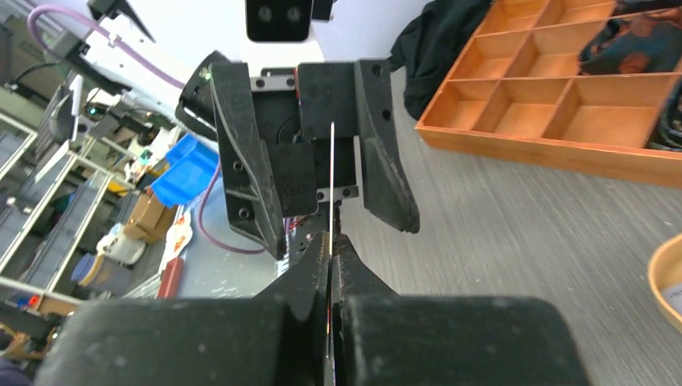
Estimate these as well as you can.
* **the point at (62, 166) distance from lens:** 152 in
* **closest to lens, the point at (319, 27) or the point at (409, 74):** The point at (409, 74)
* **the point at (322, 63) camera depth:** 9 in
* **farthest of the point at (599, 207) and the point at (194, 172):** The point at (194, 172)
